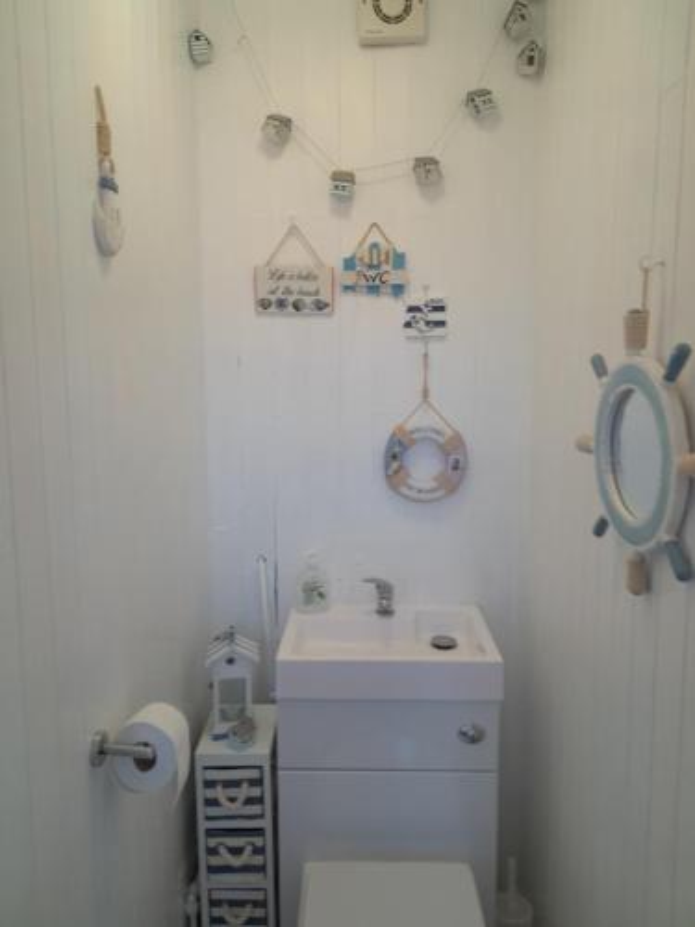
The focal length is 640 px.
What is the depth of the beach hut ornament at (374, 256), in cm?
184.7
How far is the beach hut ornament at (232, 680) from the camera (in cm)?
173.5
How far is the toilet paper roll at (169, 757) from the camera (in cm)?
113.9
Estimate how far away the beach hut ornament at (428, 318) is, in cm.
187.0
